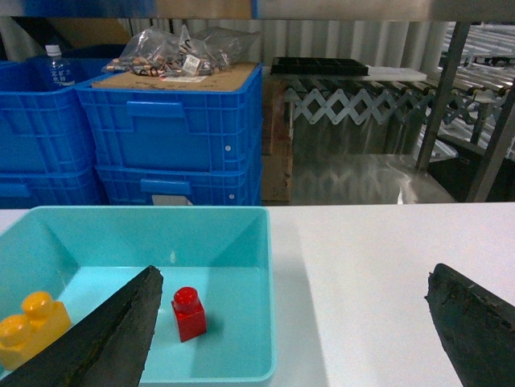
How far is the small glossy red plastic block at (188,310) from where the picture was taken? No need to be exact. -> 35 cm
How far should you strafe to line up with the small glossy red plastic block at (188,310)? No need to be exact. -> left 9 cm
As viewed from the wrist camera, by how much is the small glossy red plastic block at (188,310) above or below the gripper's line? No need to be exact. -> down 21 cm
